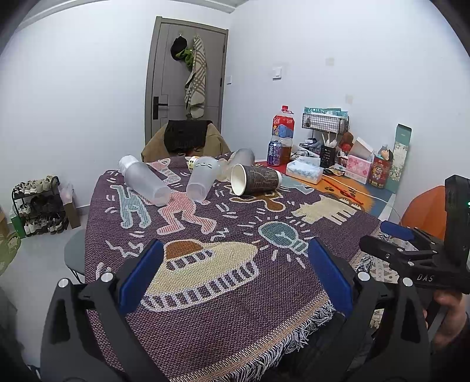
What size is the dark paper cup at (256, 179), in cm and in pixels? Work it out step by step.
Actual size ≈ 15.3 cm
Endpoints: (231, 179), (281, 179)
Size in pixels = 281 - 231 = 50 px
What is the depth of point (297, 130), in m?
1.259
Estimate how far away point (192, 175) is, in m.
0.481
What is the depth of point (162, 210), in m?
0.407
